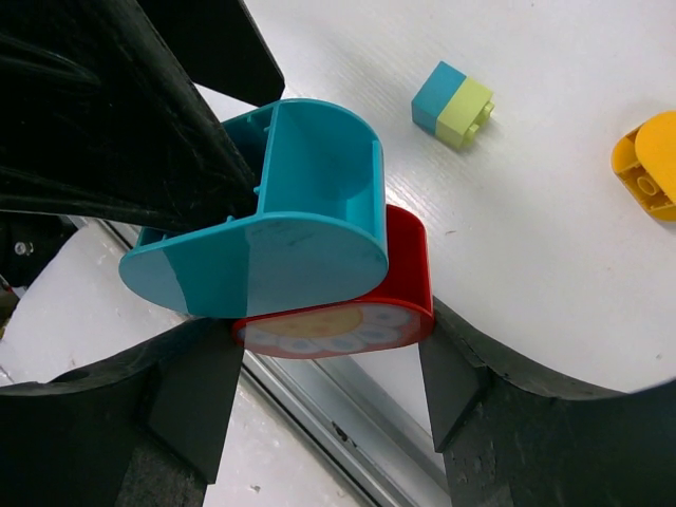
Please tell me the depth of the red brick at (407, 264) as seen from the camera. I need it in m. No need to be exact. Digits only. 0.12
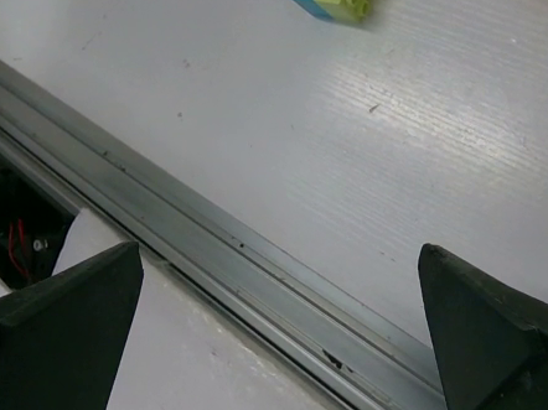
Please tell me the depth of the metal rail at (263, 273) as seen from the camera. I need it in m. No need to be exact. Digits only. 0.34
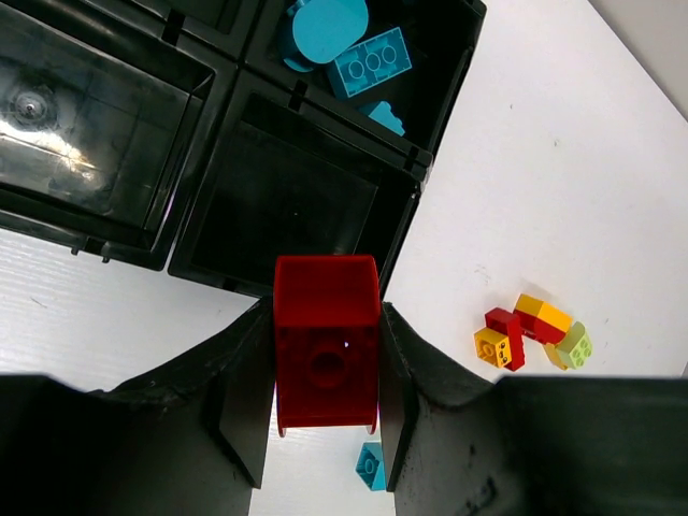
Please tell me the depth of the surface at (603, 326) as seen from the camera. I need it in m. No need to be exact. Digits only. 0.58
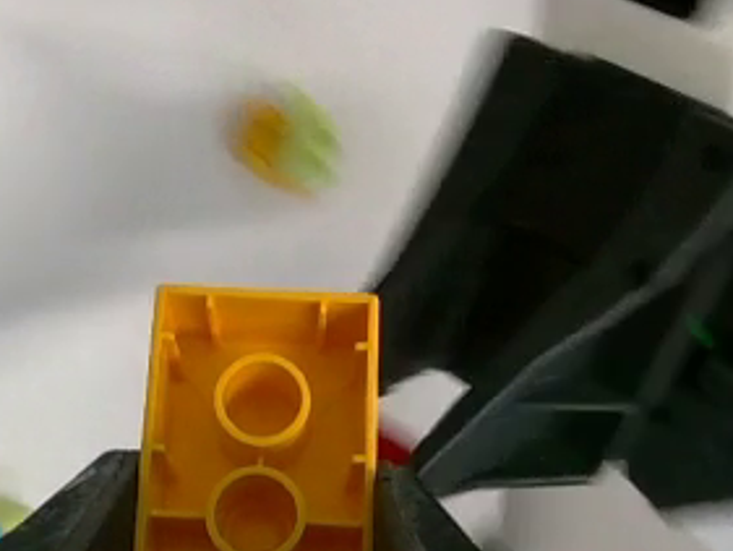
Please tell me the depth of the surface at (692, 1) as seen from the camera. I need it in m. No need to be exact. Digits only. 0.28
